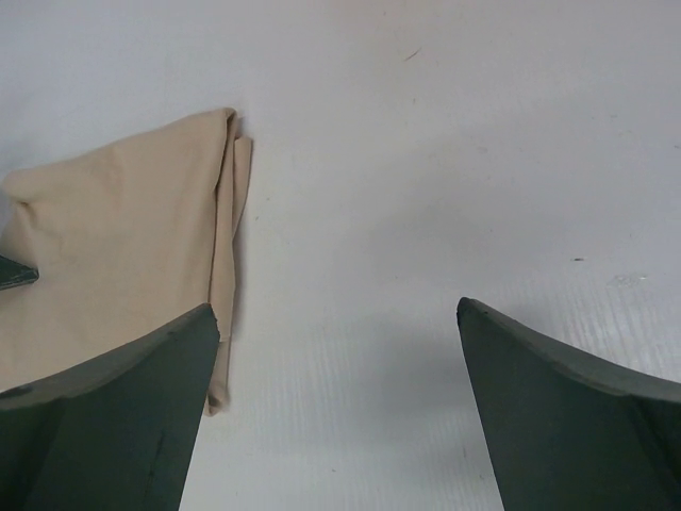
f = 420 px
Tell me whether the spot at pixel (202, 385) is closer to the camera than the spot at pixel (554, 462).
no
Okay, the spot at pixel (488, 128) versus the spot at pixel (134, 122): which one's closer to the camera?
the spot at pixel (488, 128)
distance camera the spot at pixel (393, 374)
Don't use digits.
twenty-six centimetres
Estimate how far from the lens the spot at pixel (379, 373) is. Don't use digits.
twenty-six centimetres
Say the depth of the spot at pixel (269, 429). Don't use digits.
twenty-eight centimetres
